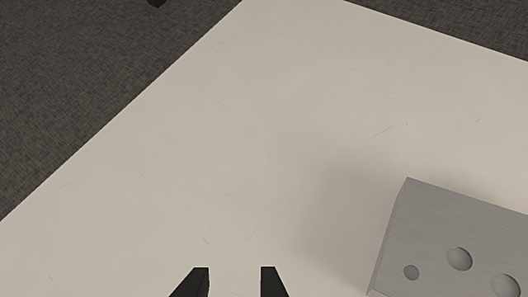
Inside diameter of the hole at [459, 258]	0.020 meters
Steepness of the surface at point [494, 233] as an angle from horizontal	0°
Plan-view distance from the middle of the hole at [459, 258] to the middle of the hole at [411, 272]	0.041 meters
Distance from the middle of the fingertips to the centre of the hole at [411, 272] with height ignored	0.105 meters
